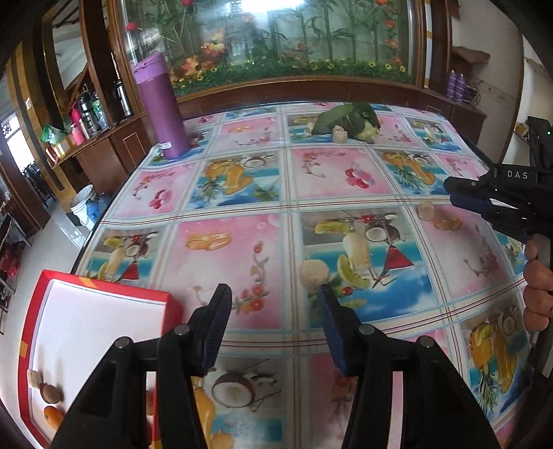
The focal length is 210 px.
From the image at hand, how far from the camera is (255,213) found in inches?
9.50

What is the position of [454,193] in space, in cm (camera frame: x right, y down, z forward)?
(17.4, -3.9, 14.8)

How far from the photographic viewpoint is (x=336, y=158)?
0.303 meters

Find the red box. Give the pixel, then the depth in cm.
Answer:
[103, 293], 17.4 cm

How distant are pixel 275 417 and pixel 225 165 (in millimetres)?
329

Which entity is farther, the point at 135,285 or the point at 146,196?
the point at 146,196

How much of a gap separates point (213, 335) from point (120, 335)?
152 mm

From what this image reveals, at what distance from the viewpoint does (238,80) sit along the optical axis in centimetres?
96.2

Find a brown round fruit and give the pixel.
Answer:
[52,393]

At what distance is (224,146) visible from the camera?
0.369 metres

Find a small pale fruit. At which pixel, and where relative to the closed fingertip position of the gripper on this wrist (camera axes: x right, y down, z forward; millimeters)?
(425, 210), offset (189, -64, 86)

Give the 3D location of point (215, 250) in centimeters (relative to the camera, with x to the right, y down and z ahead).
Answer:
(-6.1, 1.7, 21.4)

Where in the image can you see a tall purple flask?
[162,107]

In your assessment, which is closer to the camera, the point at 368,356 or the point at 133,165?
the point at 368,356

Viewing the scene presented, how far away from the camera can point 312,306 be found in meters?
0.166

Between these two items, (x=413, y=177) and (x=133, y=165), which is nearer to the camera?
(x=413, y=177)

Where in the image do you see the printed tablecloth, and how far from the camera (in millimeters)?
(331, 179), 269 millimeters

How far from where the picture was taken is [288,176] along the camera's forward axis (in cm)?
28.2

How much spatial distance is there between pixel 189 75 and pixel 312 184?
117.9 cm

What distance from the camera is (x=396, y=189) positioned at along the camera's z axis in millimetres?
246

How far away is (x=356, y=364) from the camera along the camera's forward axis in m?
0.062

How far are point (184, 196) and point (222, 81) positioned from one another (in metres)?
1.061
